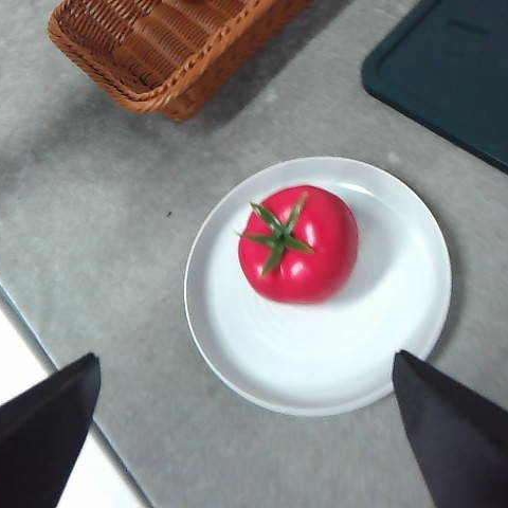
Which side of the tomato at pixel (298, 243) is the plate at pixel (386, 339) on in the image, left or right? right
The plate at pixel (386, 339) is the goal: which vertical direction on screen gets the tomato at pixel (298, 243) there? down
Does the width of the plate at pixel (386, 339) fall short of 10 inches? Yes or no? yes
